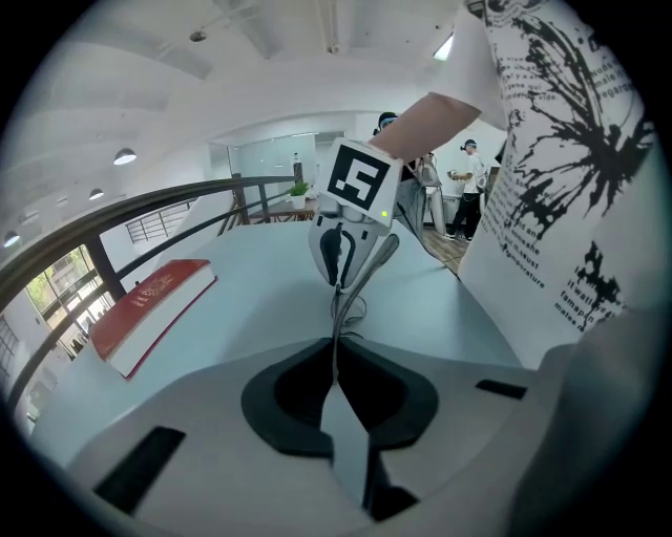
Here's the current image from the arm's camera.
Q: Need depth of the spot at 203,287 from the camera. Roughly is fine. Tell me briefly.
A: From the lens, the spot at 203,287 is about 28 cm away.
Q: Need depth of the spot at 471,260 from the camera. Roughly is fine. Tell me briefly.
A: From the lens, the spot at 471,260 is about 25 cm away.
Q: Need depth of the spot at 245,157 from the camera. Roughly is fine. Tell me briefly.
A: From the lens, the spot at 245,157 is about 422 cm away.
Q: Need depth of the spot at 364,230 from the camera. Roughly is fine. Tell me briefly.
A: From the lens, the spot at 364,230 is about 20 cm away.
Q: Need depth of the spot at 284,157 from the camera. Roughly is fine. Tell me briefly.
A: From the lens, the spot at 284,157 is about 432 cm away.
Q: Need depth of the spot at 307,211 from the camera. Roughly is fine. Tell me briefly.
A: From the lens, the spot at 307,211 is about 107 cm away.
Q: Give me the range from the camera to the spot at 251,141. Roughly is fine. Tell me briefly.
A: Along the camera's viewing axis, the spot at 251,141 is 388 cm out.
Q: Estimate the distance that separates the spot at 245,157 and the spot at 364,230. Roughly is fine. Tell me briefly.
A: The 3D distance between the spot at 245,157 and the spot at 364,230 comes to 608 cm.
